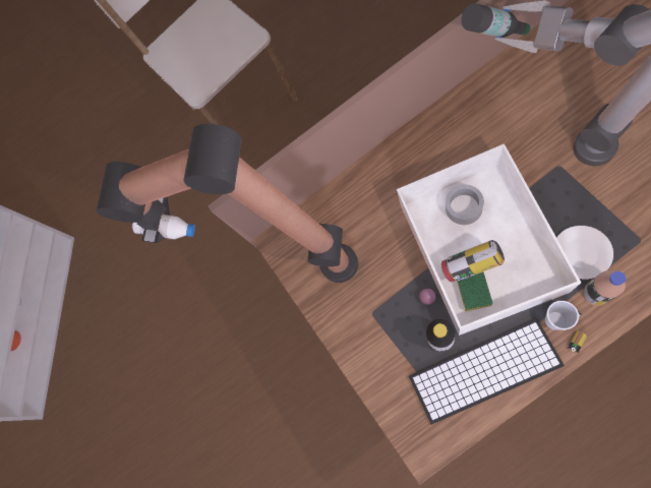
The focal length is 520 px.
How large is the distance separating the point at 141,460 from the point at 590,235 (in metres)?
1.936

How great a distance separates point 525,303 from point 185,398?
1.557 metres

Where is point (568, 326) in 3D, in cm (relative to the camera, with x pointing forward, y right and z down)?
(126.3, 58.4, 19.9)

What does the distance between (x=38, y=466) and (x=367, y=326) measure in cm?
180.8

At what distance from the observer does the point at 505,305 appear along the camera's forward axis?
136.5 cm

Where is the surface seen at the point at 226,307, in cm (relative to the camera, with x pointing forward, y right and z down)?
(231.6, -44.2, 28.3)

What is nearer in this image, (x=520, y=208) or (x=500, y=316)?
(x=500, y=316)

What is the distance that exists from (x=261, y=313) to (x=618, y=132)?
151.4 centimetres

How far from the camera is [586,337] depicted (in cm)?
129.1

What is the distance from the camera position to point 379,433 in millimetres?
2030

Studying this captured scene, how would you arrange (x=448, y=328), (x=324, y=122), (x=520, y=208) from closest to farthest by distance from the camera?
(x=448, y=328) < (x=324, y=122) < (x=520, y=208)

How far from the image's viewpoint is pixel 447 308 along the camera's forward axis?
1.390m

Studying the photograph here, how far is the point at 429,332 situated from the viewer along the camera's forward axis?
125.7cm

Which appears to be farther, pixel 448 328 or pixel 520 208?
pixel 520 208

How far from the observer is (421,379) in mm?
1348

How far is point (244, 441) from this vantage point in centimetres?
213.3

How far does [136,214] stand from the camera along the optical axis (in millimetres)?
943

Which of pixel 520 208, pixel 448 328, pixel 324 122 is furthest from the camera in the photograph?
pixel 520 208

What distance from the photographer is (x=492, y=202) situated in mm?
1449

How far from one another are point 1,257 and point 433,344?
73.24 inches

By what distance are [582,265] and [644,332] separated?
818 mm

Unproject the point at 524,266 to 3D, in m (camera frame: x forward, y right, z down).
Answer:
(1.382, 0.524, 0.060)
